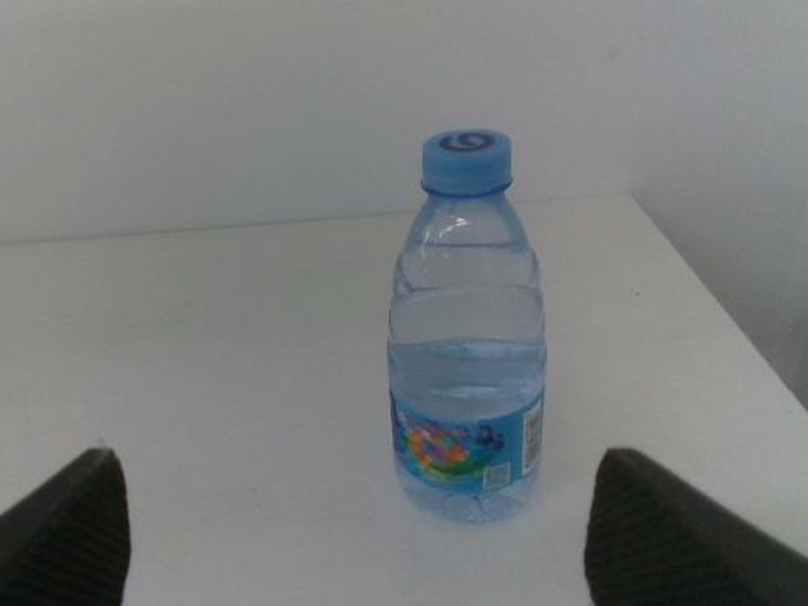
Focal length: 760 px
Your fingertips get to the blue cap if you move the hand 4.1 cm right, 2.9 cm up and 15.3 cm forward.
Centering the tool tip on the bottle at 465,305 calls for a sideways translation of 4.7 cm right.
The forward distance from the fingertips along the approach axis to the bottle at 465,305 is 16.2 cm.
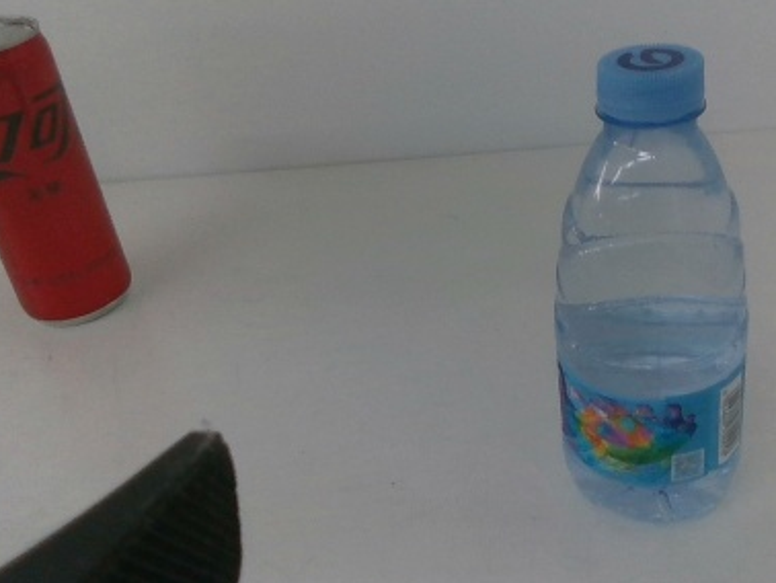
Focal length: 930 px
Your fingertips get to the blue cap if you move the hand 4.2 cm right, 2.9 cm up and 15.4 cm forward.
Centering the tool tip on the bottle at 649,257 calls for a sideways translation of 4.7 cm right.
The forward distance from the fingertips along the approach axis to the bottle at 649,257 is 16.3 cm.
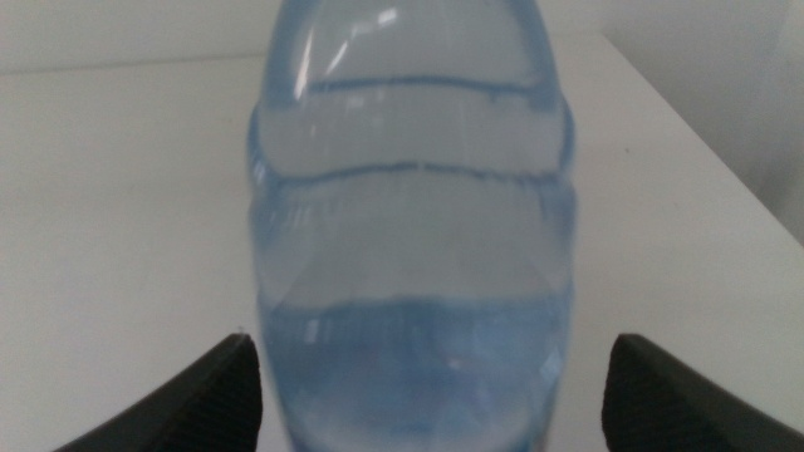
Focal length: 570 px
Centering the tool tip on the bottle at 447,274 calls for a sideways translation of 1.2 cm right.
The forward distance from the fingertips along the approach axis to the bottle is 11.6 cm.
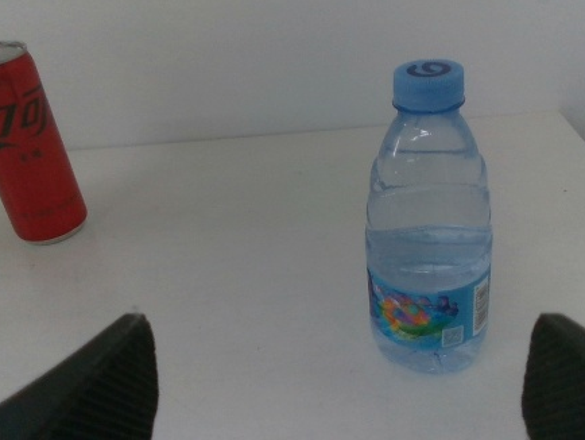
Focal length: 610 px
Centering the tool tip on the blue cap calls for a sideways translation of 4.1 cm right.
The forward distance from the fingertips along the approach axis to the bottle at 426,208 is 16.2 cm.
